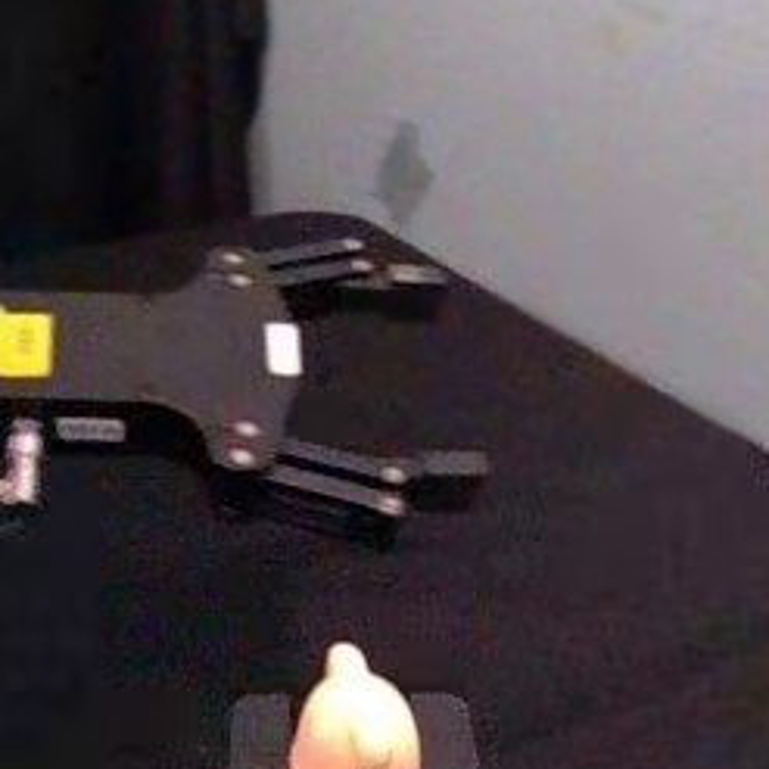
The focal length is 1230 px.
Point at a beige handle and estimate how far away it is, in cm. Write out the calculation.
Location: (347, 767)
Opposite edges: (293, 731), (420, 763)
Span in the image = sqrt((420 - 293)^2 + (763 - 731)^2) = 131 px
Real span: about 1.5 cm
Distance from the camera = focal length * real span / span in the image = 1230 * 1.5 / 131 = 14.1 cm
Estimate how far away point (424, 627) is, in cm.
45.5
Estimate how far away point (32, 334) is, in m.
0.355
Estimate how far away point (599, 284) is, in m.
0.664
